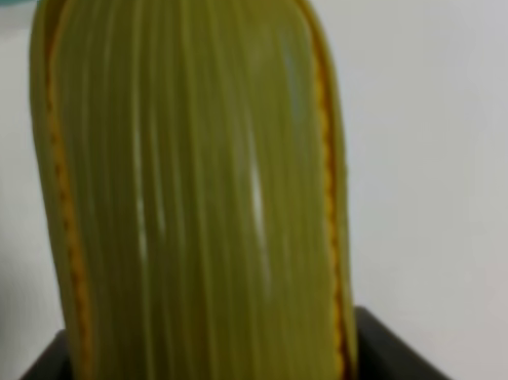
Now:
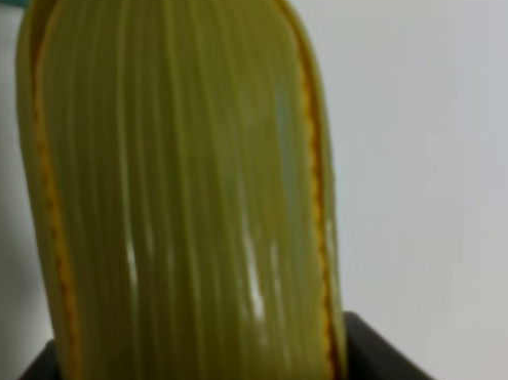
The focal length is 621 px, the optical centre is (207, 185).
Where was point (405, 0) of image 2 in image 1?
out of view
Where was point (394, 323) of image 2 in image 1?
[413, 233]
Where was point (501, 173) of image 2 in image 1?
[497, 66]
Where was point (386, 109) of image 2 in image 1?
[355, 34]
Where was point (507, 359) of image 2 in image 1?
out of view
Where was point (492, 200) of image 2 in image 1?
[492, 95]
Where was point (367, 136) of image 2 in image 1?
[342, 65]
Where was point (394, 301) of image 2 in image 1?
[408, 213]
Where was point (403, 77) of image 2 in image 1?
out of view
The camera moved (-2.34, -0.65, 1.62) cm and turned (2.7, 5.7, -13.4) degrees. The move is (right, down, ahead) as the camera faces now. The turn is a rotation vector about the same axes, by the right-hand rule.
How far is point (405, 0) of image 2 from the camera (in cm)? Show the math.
Same point in image 1: out of view, so can't triangulate
Depth by eye ~ 23.7 cm
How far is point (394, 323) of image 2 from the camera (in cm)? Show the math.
Same point in image 1: (413, 233)
Lens distortion: small
Without the rotation = (413, 233) rotated by (-2.7, -5.7, 13.4) degrees = (328, 299)
Disparity in x = 328 - 394 = -66 px
Pixels from centre = 328 - 207 = 121 px
Depth = (focal length * move right - pixels from centre * move ahead) / disparity = (621 * (-2.34) - 121 * 1.62) / (-66) = (-1453.14 - 196.02) / (-66) = -1649.16 / (-66) = 25.0 cm
